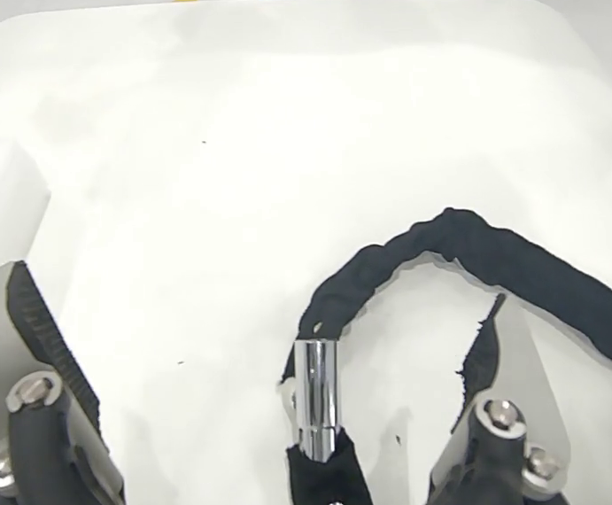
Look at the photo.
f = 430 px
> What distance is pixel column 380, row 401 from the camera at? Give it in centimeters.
Approximately 20.1 centimeters
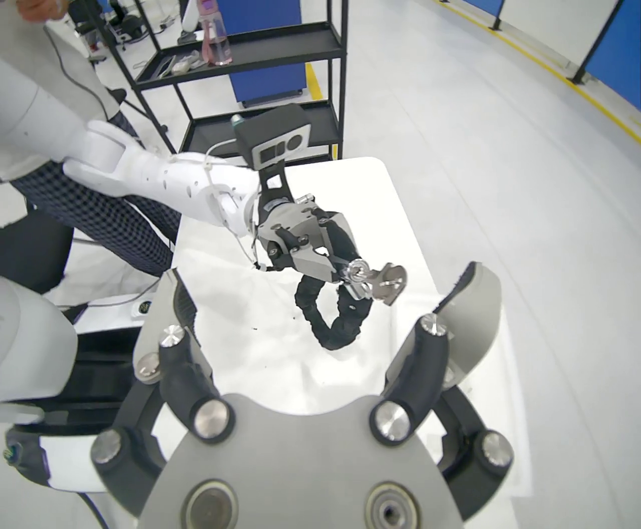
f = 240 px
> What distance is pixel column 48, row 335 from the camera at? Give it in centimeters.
Approximately 38.9 centimeters
